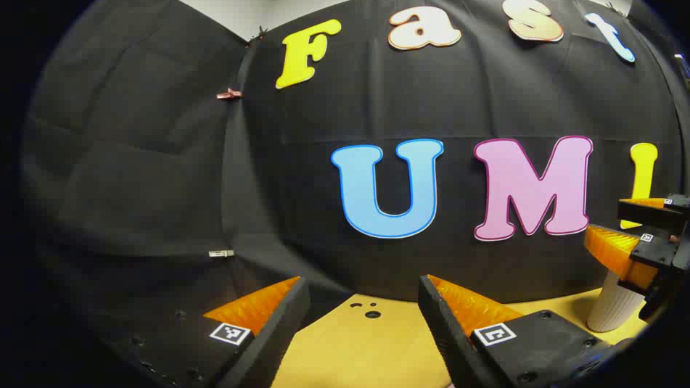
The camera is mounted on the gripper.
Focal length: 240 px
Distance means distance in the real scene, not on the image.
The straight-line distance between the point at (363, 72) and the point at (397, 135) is 25.9 centimetres.
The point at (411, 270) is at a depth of 64.2 centimetres.
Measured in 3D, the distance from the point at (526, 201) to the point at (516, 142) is 17.4 centimetres.
